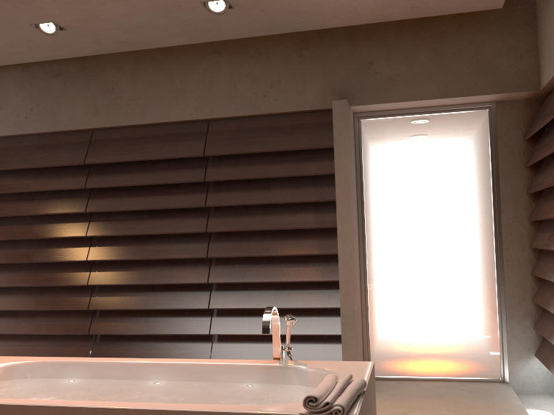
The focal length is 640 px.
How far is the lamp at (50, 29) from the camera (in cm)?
414.1
